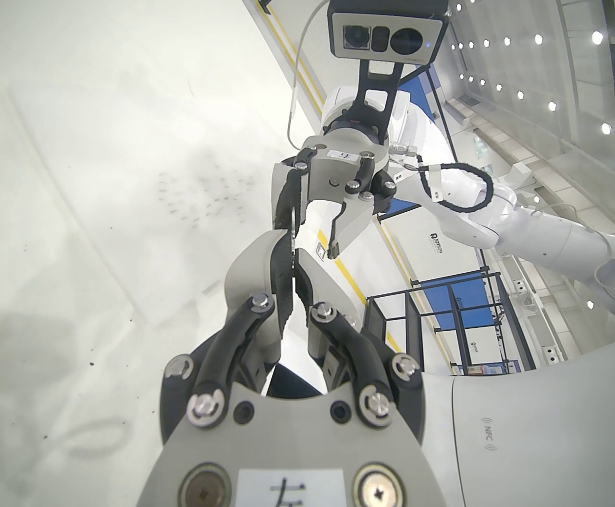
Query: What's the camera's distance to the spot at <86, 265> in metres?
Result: 0.16 m
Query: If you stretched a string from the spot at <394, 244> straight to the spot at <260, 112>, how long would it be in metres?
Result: 4.06 m
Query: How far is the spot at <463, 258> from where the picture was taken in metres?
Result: 3.71 m
